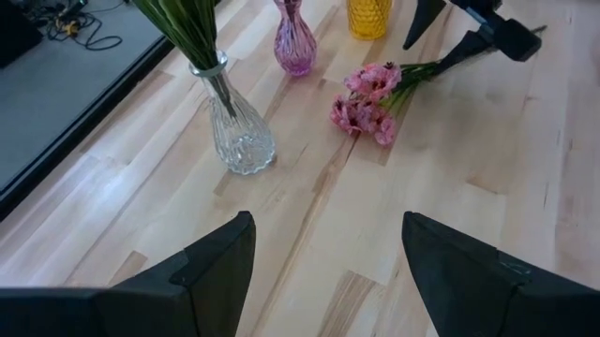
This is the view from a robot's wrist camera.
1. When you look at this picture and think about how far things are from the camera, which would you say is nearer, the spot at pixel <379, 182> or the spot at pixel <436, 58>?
the spot at pixel <379, 182>
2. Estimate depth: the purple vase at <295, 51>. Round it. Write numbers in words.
forty-one centimetres
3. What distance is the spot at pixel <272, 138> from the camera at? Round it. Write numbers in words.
thirty-eight centimetres
